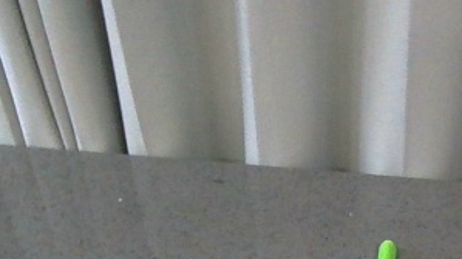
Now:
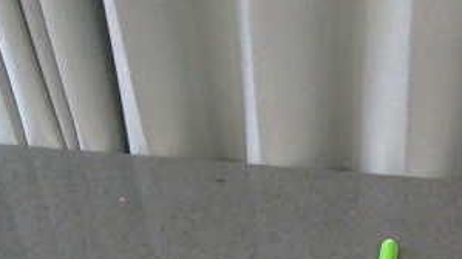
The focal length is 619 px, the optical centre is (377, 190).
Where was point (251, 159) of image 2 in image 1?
[249, 160]
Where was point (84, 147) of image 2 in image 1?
[82, 147]
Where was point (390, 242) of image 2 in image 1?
[388, 243]
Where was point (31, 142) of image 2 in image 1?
[29, 143]
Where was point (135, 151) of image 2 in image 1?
[133, 152]
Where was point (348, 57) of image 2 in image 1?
[346, 58]
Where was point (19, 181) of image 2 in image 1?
[17, 182]
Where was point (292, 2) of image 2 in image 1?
[291, 3]
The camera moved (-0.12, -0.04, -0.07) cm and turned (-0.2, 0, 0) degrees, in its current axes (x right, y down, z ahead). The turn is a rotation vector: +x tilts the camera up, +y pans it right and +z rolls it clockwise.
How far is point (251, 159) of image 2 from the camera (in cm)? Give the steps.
Match in image 1: (249, 160)
Lens distortion: small
With the camera's turn undone = (249, 160) rotated by (0.2, 0, 0) degrees = (249, 158)
Shift in x = 249 - 251 = -2 px, too small to triangulate
Depth by eye ≈ 69.6 cm
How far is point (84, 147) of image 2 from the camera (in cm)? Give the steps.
Match in image 1: (82, 147)
Lens distortion: small
With the camera's turn undone = (82, 147) rotated by (0.2, 0, 0) degrees = (82, 145)
Shift in x = 82 - 84 = -2 px, too small to triangulate
Depth by eye ≈ 69.6 cm
